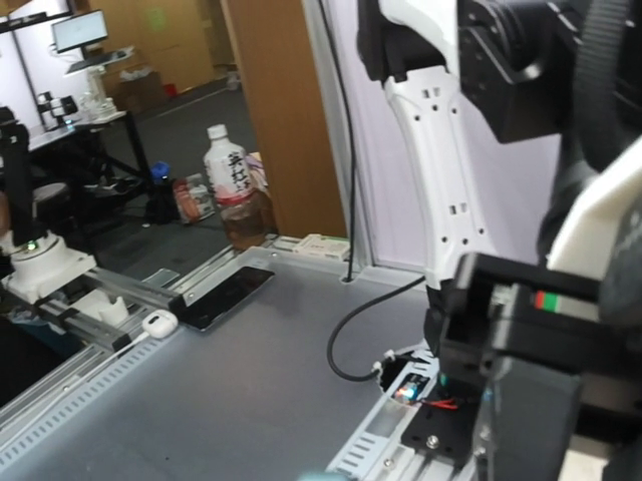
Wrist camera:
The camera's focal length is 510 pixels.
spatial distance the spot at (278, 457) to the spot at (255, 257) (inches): 18
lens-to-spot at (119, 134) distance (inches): 152
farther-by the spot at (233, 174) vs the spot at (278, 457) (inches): 15
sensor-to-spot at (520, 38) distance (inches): 7
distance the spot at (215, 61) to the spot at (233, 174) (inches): 247
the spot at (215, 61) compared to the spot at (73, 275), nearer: spot at (73, 275)
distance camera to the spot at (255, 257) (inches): 36
